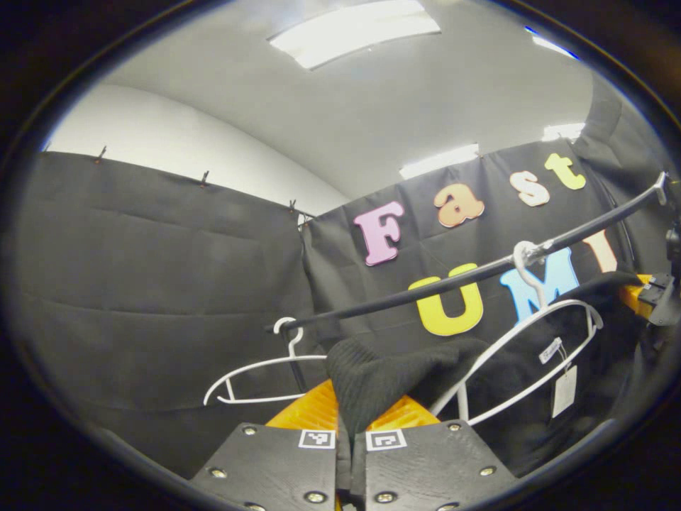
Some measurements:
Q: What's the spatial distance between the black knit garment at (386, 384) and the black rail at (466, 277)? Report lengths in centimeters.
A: 21.8
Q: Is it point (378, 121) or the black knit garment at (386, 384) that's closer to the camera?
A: black knit garment at (386, 384)
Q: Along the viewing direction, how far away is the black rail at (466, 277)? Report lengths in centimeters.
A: 25.6
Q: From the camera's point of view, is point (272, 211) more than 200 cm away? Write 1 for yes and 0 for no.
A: 0
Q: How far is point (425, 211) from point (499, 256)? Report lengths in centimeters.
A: 46.2
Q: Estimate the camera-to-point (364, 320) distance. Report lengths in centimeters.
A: 106.6
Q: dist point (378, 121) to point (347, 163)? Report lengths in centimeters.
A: 77.9
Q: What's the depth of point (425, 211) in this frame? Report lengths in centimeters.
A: 110.0
